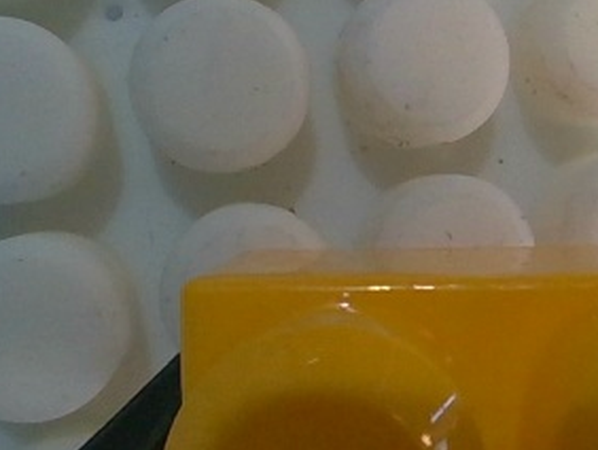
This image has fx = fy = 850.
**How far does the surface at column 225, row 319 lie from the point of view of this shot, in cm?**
Maybe 7.7 centimeters.

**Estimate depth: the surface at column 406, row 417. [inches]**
Estimated at 2.4 inches.

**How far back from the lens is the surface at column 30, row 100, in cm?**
I'd say 12.3 centimeters.

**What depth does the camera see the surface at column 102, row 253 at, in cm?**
Approximately 13.2 centimeters.

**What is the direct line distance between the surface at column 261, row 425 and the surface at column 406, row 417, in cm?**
Straight line: 1.1 centimeters.

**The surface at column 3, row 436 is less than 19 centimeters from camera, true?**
Yes

